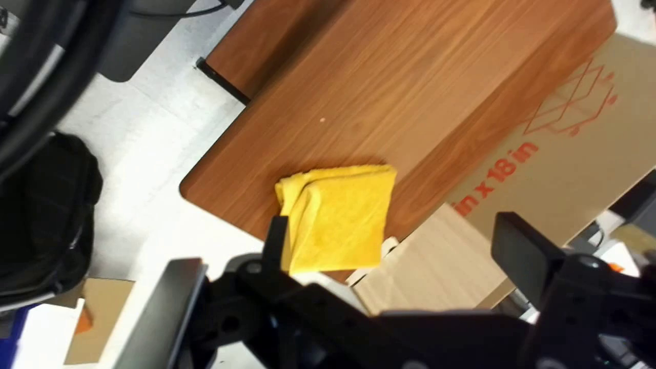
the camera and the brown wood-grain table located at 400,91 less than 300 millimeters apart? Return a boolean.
false

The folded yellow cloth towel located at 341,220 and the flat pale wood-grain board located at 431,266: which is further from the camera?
flat pale wood-grain board

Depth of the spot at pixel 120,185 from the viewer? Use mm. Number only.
1193

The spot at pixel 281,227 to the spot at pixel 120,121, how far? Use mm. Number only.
1134

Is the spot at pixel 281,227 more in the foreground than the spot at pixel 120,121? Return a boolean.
true

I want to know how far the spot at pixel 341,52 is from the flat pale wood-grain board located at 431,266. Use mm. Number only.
387

